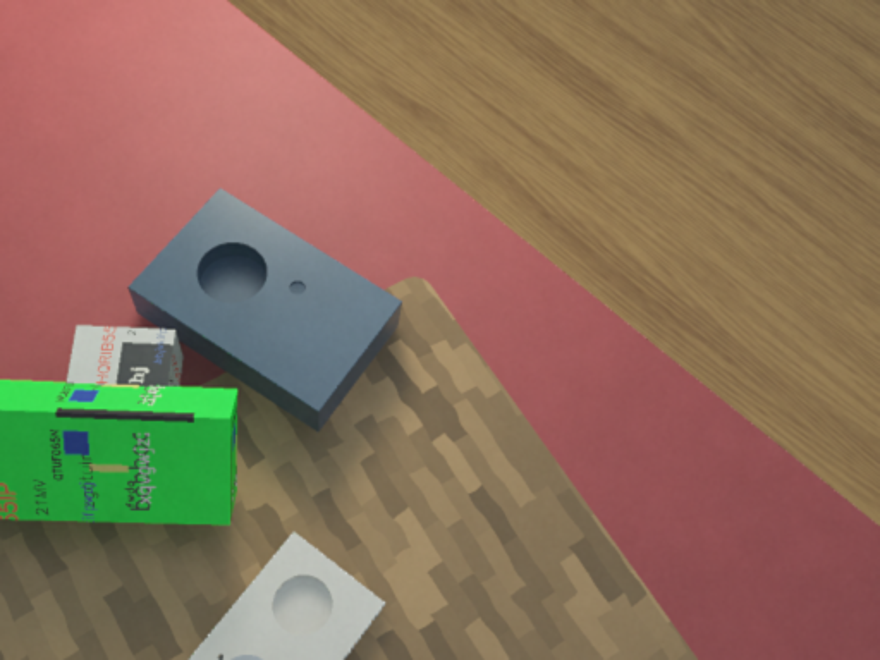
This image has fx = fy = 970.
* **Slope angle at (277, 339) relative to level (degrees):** 0 deg
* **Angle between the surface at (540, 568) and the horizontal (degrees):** 0 deg
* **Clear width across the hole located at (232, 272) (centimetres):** 5.5 centimeters
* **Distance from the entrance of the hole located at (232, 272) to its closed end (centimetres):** 2.1 centimeters
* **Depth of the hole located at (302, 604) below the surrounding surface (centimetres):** 0.8 centimeters
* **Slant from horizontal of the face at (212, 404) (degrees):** 42 deg
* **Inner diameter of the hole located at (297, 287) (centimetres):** 1.3 centimeters
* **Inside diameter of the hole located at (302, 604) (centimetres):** 4.2 centimeters
